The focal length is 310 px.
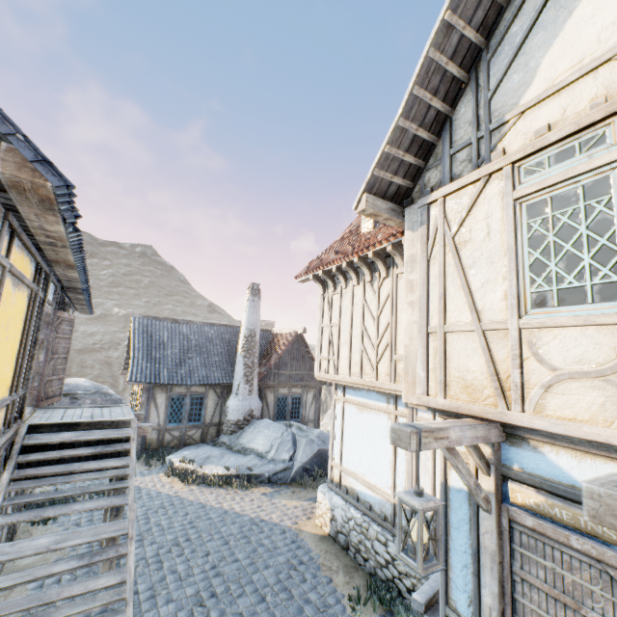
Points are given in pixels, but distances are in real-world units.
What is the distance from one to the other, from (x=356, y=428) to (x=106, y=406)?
20.4 ft

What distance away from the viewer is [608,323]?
8.58ft

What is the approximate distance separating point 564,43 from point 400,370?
5090 millimetres

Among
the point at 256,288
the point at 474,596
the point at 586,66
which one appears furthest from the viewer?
the point at 256,288

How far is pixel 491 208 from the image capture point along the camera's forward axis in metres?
3.70

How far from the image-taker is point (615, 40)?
3.03 m

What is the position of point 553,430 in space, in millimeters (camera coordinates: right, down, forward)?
(2252, 1120, 2832)

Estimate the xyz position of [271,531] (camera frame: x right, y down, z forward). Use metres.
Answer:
(-0.97, 5.83, 8.06)

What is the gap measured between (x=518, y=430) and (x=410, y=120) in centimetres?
429

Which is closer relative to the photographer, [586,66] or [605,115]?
[605,115]

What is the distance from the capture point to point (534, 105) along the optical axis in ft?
11.8

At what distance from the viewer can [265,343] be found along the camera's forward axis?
18.3 m

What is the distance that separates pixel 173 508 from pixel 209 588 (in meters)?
3.55

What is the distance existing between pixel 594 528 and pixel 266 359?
14909 mm

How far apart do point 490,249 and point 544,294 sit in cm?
82

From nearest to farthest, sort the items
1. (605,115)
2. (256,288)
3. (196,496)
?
(605,115)
(196,496)
(256,288)

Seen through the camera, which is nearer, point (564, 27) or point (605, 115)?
point (605, 115)

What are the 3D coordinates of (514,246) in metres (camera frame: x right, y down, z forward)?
(2.25, -0.68, 3.37)

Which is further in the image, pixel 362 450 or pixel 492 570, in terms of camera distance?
pixel 362 450

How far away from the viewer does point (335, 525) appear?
25.8 feet

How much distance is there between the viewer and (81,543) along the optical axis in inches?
172

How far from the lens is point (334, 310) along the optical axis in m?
8.56
